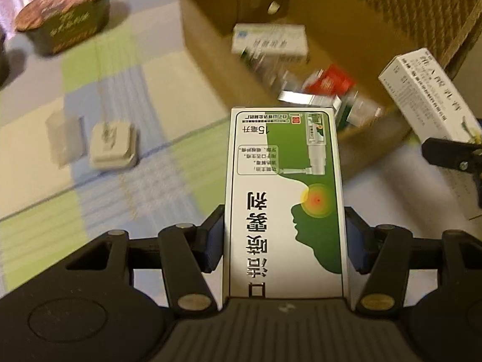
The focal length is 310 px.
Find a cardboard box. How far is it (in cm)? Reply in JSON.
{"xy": [285, 245], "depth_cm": 12.8}
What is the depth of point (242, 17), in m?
0.520
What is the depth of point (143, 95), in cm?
43.6
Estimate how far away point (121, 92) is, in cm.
43.3
